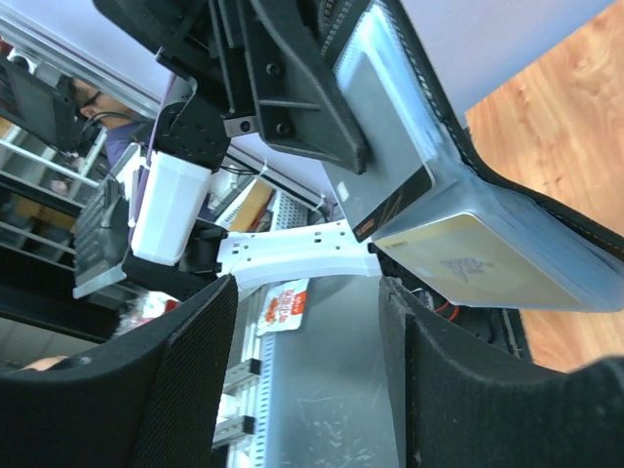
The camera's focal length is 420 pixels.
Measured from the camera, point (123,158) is 65 cm away.
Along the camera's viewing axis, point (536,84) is 57 cm out.
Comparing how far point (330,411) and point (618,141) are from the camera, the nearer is point (618,141).
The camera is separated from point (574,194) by 46 cm.
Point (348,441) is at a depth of 57 cm.
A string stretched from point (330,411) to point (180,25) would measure 55 cm.
